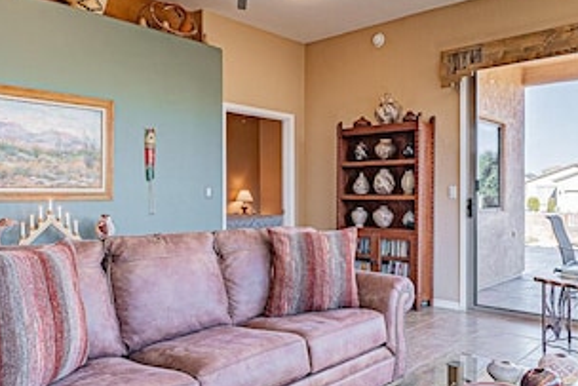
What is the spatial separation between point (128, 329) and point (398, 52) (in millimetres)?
4086

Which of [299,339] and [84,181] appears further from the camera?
[84,181]

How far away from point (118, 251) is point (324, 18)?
3775 millimetres

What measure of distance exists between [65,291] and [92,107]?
2713 millimetres

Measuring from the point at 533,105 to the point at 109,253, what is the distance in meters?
3.87

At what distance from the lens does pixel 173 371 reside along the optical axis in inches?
81.1

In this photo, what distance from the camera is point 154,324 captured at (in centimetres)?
247

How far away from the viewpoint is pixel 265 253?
2.98 meters

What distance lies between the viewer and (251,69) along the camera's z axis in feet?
19.2

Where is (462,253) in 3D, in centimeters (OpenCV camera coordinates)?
(175, 61, 480)

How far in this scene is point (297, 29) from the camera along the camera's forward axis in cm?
585

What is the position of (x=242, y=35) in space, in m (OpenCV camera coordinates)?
(-0.46, -1.73, 5.73)

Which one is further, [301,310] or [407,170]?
[407,170]

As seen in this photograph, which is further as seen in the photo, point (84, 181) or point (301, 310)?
point (84, 181)

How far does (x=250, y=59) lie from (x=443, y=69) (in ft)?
7.17

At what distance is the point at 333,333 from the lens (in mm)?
2528

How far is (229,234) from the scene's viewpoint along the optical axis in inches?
117

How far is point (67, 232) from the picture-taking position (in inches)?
164

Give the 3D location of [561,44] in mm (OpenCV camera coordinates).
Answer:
(2327, -1262, 3974)

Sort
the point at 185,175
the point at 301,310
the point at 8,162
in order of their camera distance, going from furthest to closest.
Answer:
the point at 185,175 → the point at 8,162 → the point at 301,310

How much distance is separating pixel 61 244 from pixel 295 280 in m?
1.17

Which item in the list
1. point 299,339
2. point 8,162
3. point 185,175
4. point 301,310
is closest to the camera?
point 299,339

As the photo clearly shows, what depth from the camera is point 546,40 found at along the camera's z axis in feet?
13.4
